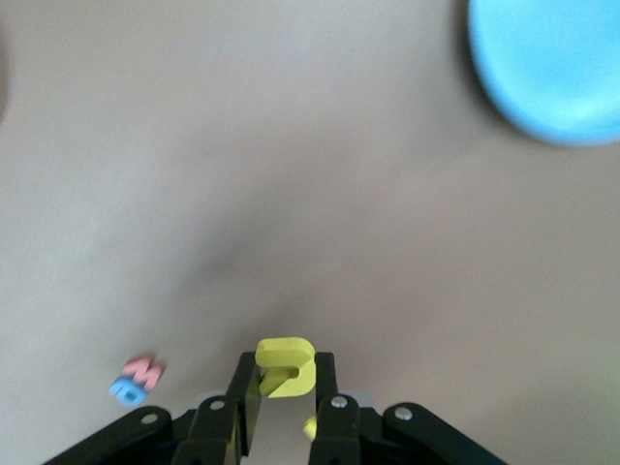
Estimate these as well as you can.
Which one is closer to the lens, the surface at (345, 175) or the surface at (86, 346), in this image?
surface at (345, 175)
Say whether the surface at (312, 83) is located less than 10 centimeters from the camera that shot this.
No.
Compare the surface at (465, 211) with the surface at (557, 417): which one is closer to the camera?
surface at (465, 211)
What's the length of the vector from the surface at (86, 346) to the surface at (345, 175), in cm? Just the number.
29.2
